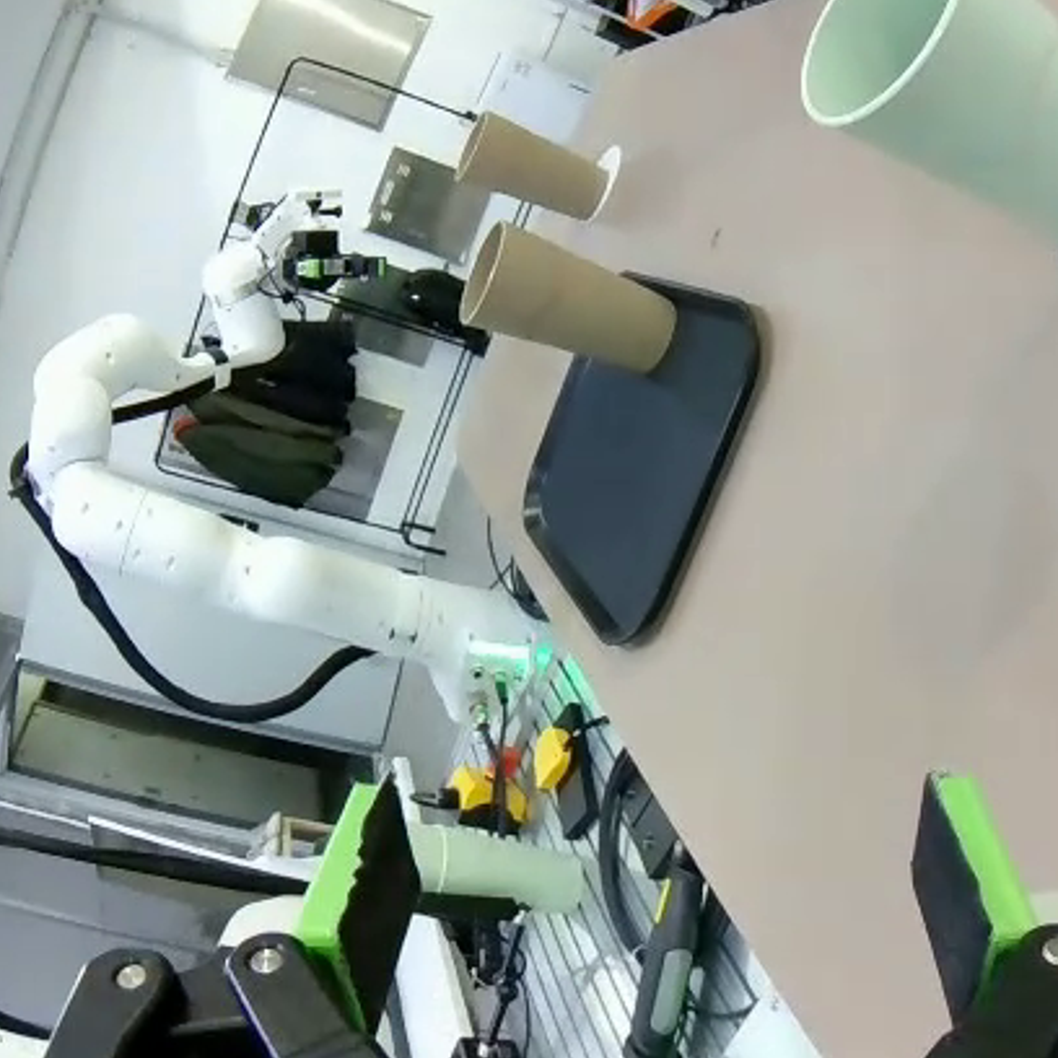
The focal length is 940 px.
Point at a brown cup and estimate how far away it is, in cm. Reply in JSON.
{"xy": [535, 289], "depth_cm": 67.9}
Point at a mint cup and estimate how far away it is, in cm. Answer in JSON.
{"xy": [937, 60], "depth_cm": 25.1}
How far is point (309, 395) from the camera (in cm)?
405.2
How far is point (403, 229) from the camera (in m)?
4.206
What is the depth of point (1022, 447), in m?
0.392
